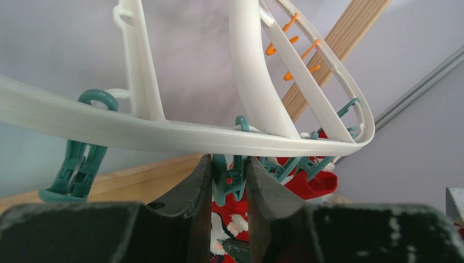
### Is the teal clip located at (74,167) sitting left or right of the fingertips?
left

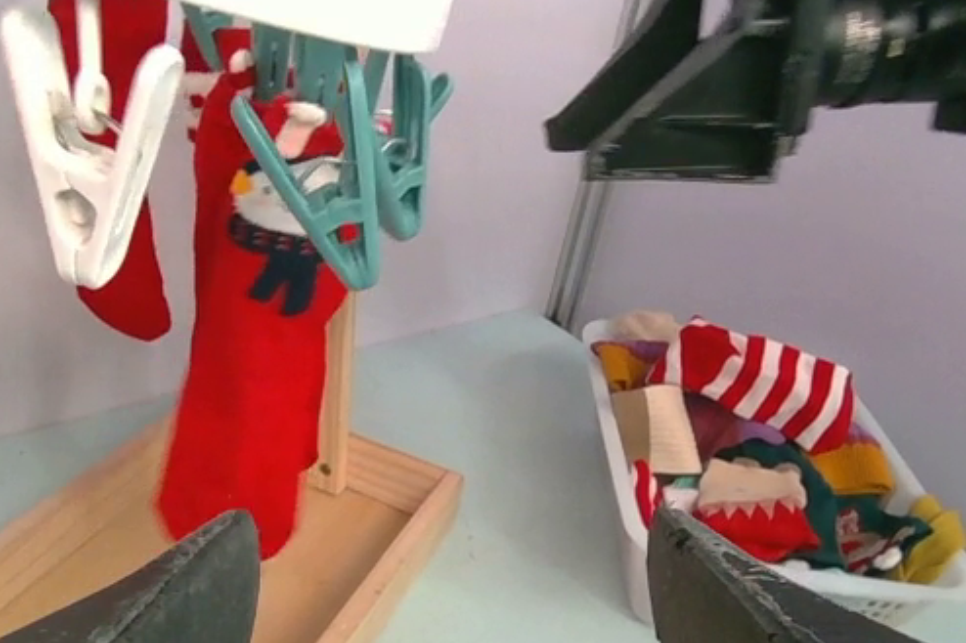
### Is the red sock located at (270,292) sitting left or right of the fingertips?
left

